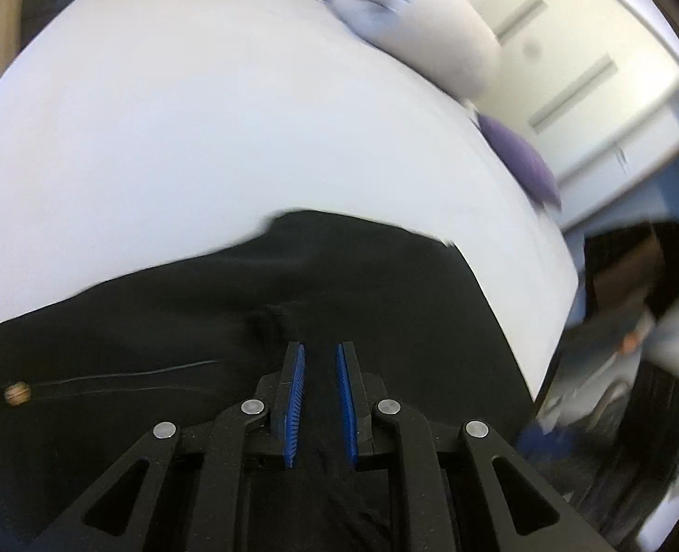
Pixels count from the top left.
Please compute the straight-line distance between the purple cushion at (524, 162) and the spot at pixel (191, 348). Measure in mm. Format: JSON
=> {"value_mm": 881}
For this image, determine the depth of the spot at pixel (113, 283). Measure in mm. Format: JSON
=> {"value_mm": 138}
If you measured straight from the spot at pixel (383, 41) to the spot at pixel (368, 420) with a ruler, what would you get, in mm? Format: JSON
=> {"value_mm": 860}
What's the spatial distance between the spot at pixel (263, 326) and the spot at pixel (113, 283), in mm? Format: JSON
=> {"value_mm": 102}
The purple cushion at (524, 162) and the spot at pixel (191, 348): which is further from the camera? Format: JSON
=> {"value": "purple cushion at (524, 162)"}
Along the camera's optical axis, how much farther is the spot at pixel (383, 41) than the spot at pixel (108, 329), in mm? Format: JSON
=> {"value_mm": 467}
Kindly provide the distance between the spot at pixel (120, 428) and the spot at pixel (108, 329). Measure in mm. Format: JSON
=> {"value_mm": 57}
